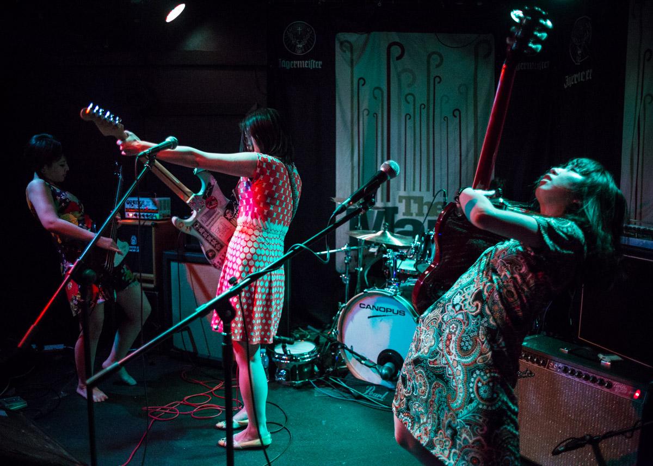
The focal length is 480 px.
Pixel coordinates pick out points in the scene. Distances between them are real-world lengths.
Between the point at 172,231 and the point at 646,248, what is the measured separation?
3.51 m

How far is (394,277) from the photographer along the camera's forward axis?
3.79 m

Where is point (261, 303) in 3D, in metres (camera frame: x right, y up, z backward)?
(-0.33, -0.36, -2.42)

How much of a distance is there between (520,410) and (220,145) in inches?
132

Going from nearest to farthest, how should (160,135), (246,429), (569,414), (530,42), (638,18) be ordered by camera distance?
(530,42) < (569,414) < (246,429) < (638,18) < (160,135)

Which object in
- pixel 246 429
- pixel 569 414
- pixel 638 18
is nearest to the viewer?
pixel 569 414

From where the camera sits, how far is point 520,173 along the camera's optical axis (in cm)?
442

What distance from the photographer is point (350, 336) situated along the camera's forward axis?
379 cm

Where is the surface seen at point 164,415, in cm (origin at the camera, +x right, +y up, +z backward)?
(-107, -120, -313)

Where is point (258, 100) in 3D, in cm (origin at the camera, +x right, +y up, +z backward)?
(-63, 124, -445)

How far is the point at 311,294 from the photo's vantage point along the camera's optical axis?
4.75 metres

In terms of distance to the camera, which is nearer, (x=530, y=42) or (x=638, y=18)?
(x=530, y=42)

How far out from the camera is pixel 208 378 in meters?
3.74

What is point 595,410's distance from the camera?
2.06 meters

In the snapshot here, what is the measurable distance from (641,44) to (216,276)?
11.4 ft

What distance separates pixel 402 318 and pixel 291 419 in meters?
1.06

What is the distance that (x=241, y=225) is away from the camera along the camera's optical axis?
247cm

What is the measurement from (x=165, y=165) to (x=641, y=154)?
3.86 meters

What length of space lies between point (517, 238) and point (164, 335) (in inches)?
42.8

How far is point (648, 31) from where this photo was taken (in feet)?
10.3

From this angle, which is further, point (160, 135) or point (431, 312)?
point (160, 135)

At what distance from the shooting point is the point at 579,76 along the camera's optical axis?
12.5 ft

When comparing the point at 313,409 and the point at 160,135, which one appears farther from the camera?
the point at 160,135
